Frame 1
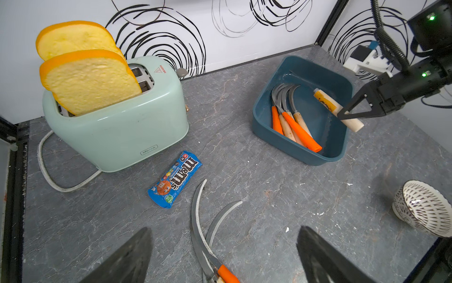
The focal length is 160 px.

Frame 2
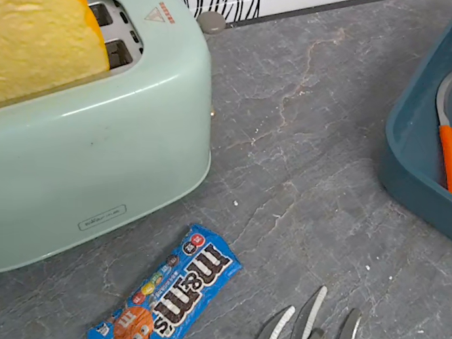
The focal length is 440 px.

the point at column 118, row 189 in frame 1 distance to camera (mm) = 354
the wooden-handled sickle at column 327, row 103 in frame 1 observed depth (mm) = 393
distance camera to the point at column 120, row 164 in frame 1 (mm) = 347
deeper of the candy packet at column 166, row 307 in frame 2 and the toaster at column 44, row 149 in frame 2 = candy packet
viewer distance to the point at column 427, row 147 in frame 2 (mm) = 487
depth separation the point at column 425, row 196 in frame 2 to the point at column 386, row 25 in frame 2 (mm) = 204
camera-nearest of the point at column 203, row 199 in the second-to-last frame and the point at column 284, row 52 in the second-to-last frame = point at column 203, row 199 in the second-to-last frame
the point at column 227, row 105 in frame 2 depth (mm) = 513
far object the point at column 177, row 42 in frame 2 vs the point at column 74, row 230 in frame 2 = point at column 74, row 230 in frame 2
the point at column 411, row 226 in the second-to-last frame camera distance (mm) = 356
